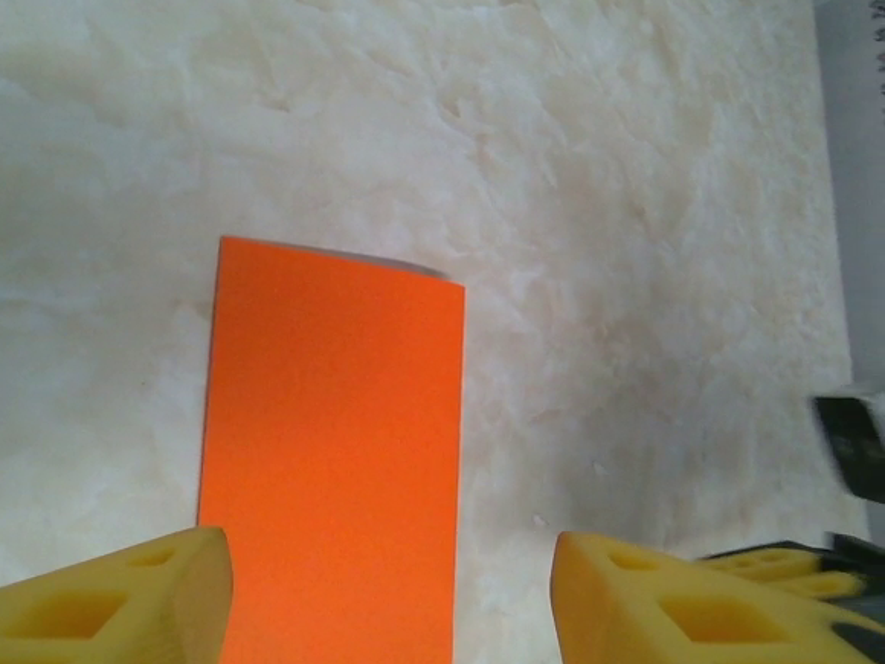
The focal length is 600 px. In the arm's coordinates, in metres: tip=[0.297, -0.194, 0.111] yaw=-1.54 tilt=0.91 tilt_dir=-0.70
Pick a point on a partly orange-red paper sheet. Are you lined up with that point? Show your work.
Partly orange-red paper sheet: pixel (330, 480)
Going straight down, the gripper lands at: (166, 509)
Offset right in the picture ~ 0.054 m
Offset up in the picture ~ 0.006 m
Picture right, in the arm's axes = (cos(yaw), sin(yaw)) = (cos(-1.54), sin(-1.54)) = (0.031, -1.000)
Picture up, in the arm's axes = (-sin(yaw), cos(yaw)) = (1.000, 0.031)
Move = offset right * picture right + offset up * picture up = 0.054 * (0.031, -1.000) + 0.006 * (1.000, 0.031) = (0.008, -0.054) m
New position = tip + move = (0.297, -0.194) + (0.008, -0.054) = (0.305, -0.248) m
Length of the move = sqrt(0.008**2 + (-0.054)**2) = 0.055 m
Lined up (within 0.02 m)? 0.055 >= 0.02, so no
